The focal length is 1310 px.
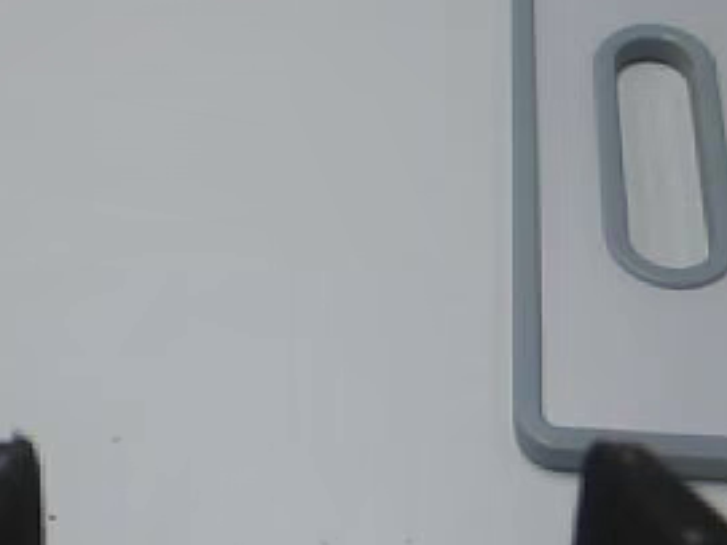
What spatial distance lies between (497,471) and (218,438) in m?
0.080

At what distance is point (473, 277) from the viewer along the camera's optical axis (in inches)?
16.32

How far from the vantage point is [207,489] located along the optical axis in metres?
0.376

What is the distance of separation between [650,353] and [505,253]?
5.6 centimetres

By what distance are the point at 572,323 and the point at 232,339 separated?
103mm

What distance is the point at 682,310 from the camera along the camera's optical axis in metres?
0.400

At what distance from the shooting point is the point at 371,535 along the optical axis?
1.200 feet

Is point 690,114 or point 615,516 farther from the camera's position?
point 690,114

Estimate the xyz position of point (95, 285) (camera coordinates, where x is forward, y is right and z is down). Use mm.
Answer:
(421, -87, 4)

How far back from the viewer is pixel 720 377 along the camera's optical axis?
0.386 m

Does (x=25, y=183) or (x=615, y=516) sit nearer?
(x=615, y=516)

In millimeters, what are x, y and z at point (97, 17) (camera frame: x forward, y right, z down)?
(498, -103, -99)

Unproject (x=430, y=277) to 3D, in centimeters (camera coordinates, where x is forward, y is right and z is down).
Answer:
(41.6, 2.1, 0.2)

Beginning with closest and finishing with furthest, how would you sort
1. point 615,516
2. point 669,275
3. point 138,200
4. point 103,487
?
1. point 615,516
2. point 103,487
3. point 669,275
4. point 138,200

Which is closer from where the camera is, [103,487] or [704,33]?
[103,487]

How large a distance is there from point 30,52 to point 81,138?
0.052 m

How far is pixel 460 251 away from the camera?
0.421 metres

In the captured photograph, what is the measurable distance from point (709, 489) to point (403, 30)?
20.1 cm

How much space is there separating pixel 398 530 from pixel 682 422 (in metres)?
0.085

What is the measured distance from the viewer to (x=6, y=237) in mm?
435

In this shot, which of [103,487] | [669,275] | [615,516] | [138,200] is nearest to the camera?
[615,516]

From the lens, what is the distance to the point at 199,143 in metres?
0.455

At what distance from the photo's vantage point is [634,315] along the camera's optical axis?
399 mm
